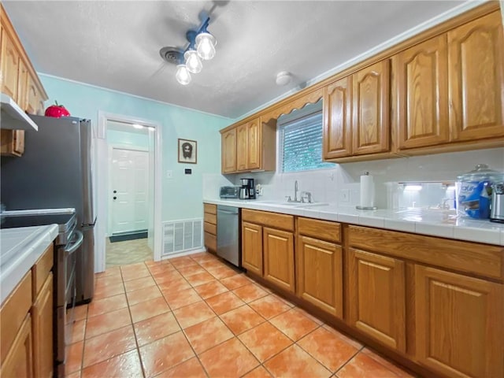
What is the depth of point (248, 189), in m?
3.215
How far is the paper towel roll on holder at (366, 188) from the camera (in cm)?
173.4
